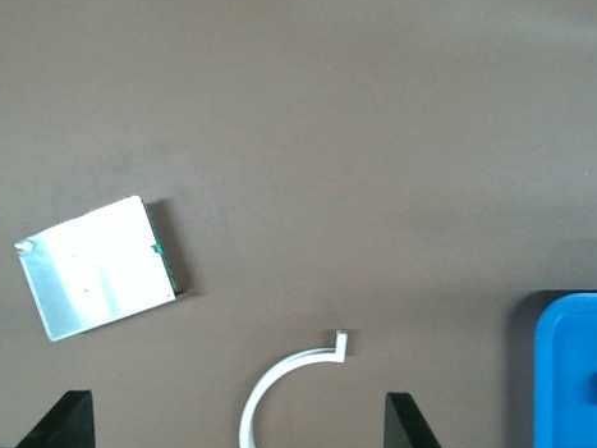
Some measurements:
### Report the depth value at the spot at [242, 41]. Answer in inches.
about 18.2 inches

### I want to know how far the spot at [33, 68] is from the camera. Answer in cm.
about 47.8 centimeters

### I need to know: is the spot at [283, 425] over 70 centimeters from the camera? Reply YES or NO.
NO

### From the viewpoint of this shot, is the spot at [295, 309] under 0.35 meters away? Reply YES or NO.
NO

